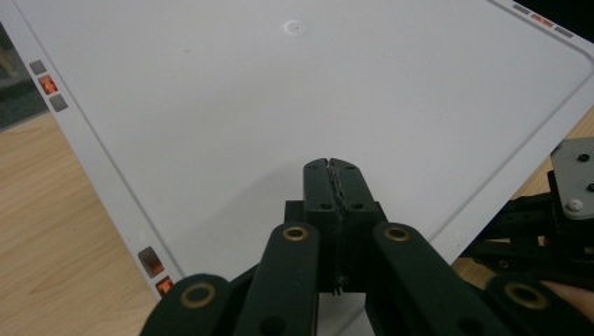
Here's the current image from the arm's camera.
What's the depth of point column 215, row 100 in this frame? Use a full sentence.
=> The camera sees point column 215, row 100 at a depth of 0.133 m.
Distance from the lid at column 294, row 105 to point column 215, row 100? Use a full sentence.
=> The estimated distance from the lid at column 294, row 105 to point column 215, row 100 is 0.035 m.
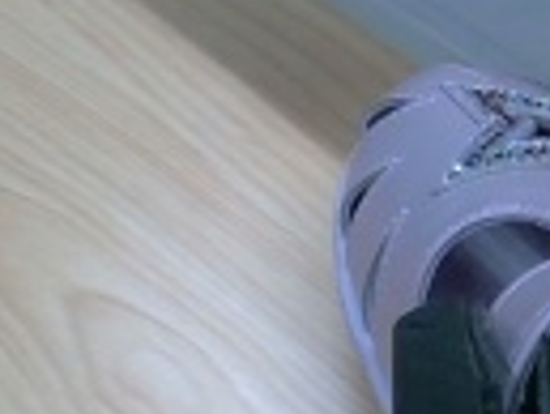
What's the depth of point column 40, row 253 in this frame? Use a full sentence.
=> The camera sees point column 40, row 253 at a depth of 0.226 m.
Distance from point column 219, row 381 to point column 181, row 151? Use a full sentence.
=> The estimated distance from point column 219, row 381 to point column 181, row 151 is 0.069 m.
